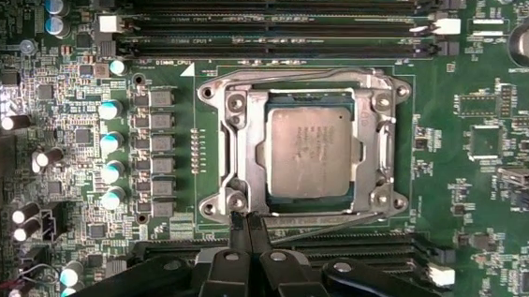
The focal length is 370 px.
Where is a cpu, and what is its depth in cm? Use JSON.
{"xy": [309, 153], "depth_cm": 17.5}
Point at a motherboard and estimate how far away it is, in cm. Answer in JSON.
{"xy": [482, 89], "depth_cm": 18.6}
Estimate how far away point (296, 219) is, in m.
0.18
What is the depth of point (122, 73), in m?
0.17
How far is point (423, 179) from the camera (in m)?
0.19
